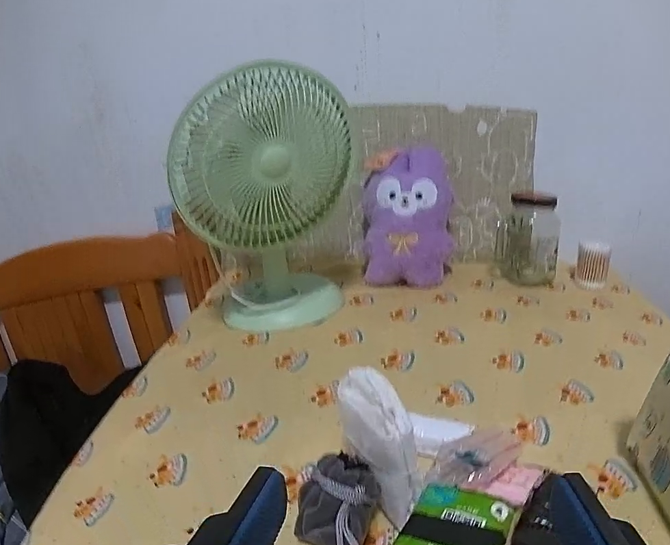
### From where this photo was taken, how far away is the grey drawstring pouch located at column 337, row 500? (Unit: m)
0.216

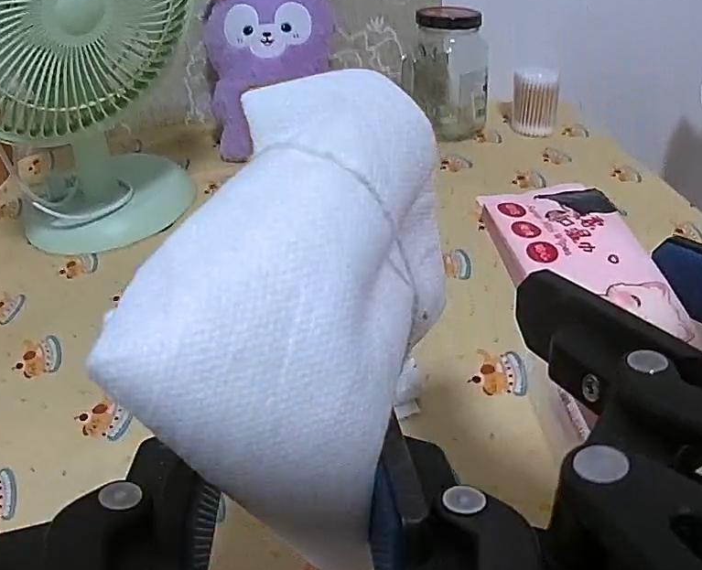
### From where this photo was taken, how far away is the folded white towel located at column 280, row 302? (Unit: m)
0.082

